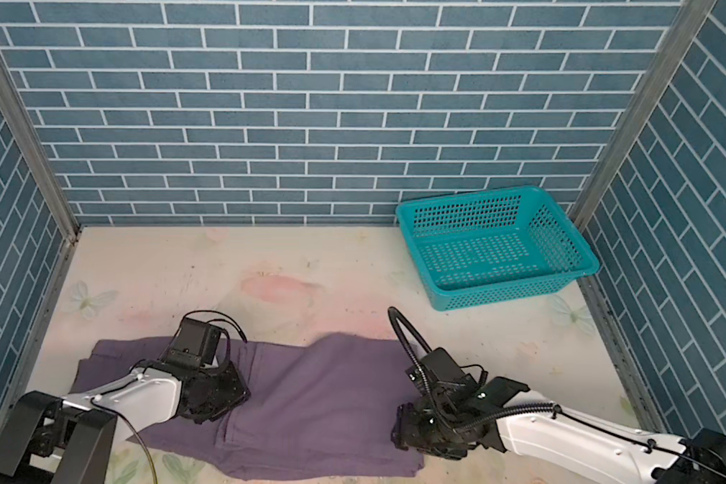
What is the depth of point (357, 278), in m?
1.16
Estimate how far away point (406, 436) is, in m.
0.78
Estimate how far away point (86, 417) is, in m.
0.48
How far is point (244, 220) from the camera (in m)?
1.26
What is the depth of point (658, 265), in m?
0.99
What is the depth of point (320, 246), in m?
1.23
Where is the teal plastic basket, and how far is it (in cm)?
(474, 248), 119.9 cm
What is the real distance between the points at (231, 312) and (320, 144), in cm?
39.3
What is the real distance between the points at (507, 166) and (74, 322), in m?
0.97
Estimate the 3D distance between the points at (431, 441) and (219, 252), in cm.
63.7
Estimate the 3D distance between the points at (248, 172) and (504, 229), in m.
0.60
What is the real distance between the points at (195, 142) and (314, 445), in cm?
64.5
